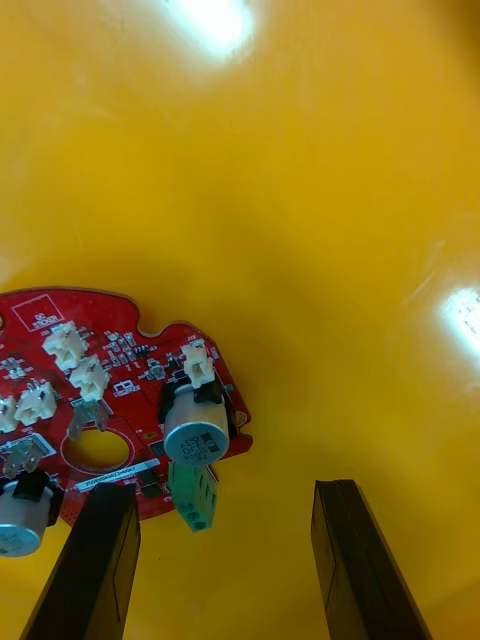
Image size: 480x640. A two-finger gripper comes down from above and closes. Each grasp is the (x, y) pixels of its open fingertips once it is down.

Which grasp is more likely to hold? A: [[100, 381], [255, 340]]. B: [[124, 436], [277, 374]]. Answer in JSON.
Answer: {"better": "B", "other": "slips"}

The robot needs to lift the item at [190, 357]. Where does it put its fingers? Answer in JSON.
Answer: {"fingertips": [[121, 420], [264, 380]]}

